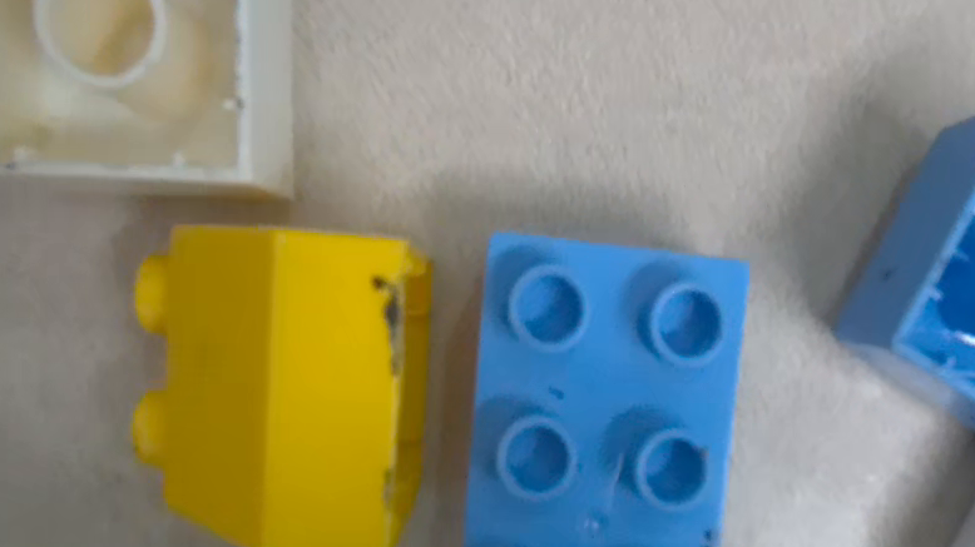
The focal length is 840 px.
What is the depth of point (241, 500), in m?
0.089
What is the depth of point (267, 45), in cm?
9.6
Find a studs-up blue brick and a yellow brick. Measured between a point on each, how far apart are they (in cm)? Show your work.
Studs-up blue brick: pixel (600, 508), depth ~ 10.2 cm
Yellow brick: pixel (287, 389), depth ~ 8.5 cm
Offset across the image ~ 3.4 cm
Depth offset = 10.2 - 8.5 = 1.7 cm
Total distance = sqrt(offset across the image**2 + depth offset**2) = sqrt(3.4**2 + 1.7**2) = 3.8 cm
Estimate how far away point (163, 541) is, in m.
0.116
